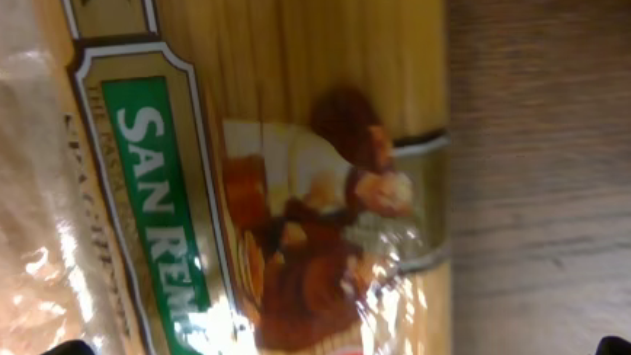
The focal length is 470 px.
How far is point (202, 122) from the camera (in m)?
0.09
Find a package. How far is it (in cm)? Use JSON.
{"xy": [249, 47], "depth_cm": 8.8}
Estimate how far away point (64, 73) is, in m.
0.09
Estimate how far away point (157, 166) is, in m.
0.10
